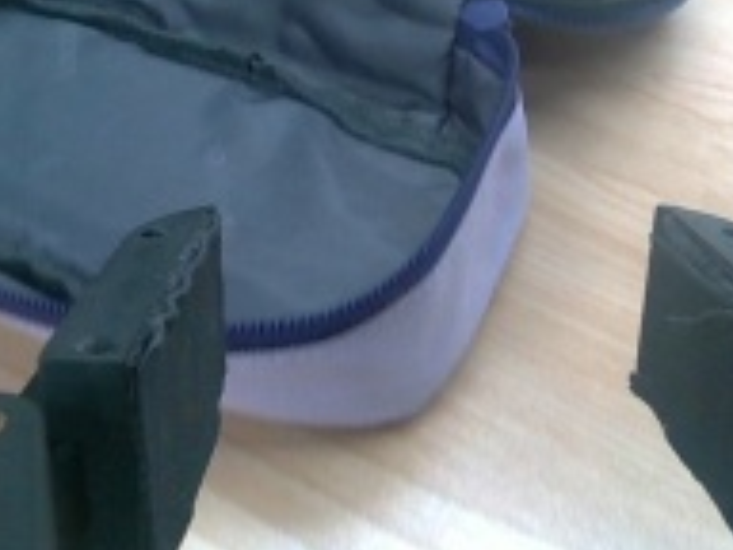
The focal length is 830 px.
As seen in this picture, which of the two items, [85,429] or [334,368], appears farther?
[334,368]

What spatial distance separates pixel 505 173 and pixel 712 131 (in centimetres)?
8.2

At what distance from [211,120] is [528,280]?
0.10m

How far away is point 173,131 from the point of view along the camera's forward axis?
0.24m

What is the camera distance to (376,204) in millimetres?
215

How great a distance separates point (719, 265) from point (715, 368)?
11mm

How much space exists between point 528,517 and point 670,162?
0.11 metres

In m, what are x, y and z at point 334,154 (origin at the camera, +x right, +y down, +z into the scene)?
(-0.009, -0.034, 0.229)

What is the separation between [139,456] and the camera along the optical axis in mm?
71

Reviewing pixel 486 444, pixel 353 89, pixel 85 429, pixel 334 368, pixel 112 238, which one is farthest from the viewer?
pixel 353 89

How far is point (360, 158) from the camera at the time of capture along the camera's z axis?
0.23 m

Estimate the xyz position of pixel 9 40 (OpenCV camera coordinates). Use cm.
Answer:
(-11.9, -7.8, 27.1)

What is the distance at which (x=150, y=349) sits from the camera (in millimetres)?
72

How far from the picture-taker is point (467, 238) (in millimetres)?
173

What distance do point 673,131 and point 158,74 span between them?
0.16 m

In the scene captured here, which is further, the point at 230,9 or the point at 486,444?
the point at 230,9

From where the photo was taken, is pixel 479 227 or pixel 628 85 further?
pixel 628 85

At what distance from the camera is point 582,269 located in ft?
0.68

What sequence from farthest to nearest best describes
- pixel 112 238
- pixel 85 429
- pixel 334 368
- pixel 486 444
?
1. pixel 112 238
2. pixel 486 444
3. pixel 334 368
4. pixel 85 429

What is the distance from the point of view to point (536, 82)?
9.95 inches

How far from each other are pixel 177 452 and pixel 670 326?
0.05 m

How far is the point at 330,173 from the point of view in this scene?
223 mm

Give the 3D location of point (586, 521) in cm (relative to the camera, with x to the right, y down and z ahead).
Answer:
(4.4, 4.9, 17.0)
